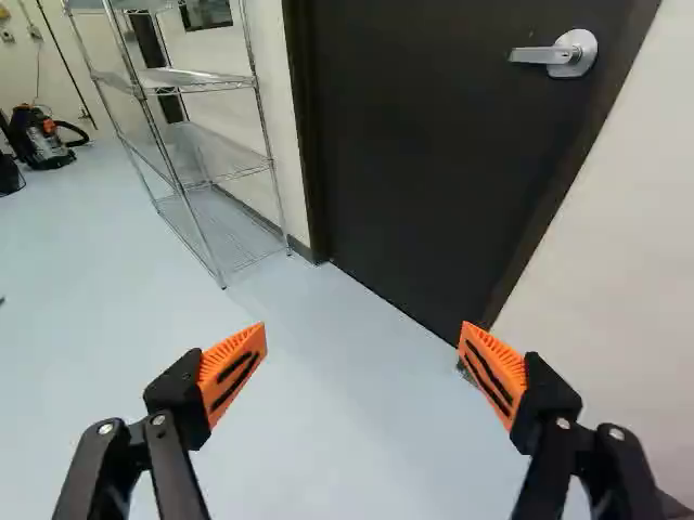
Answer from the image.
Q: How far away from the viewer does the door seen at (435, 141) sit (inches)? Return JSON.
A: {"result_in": 29.4}
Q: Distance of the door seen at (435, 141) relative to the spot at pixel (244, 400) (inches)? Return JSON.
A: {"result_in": 43.3}
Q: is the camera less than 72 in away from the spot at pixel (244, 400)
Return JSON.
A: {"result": true}
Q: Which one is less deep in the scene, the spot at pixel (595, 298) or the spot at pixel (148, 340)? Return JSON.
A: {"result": "spot at pixel (595, 298)"}
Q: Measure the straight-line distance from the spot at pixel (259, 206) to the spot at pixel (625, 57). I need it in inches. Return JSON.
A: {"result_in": 67.9}
